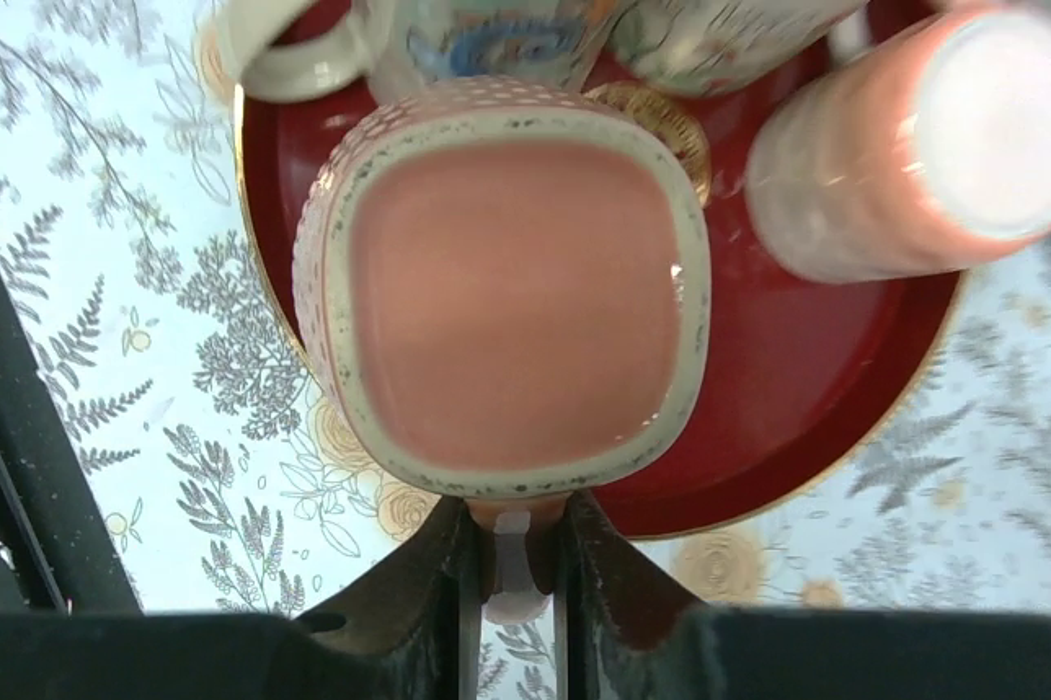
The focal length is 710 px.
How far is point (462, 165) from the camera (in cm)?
8.5
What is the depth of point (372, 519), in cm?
29.4
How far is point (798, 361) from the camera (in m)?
0.32
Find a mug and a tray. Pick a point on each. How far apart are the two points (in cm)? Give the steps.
Mug: pixel (402, 41), depth ~ 20.2 cm
Tray: pixel (820, 350), depth ~ 31.6 cm
Difference across the image ~ 18.7 cm
Depth difference = 31.6 - 20.2 = 11.4 cm
Distance = sqrt(difference across the image**2 + depth difference**2) = sqrt(18.7**2 + 11.4**2) = 21.9 cm
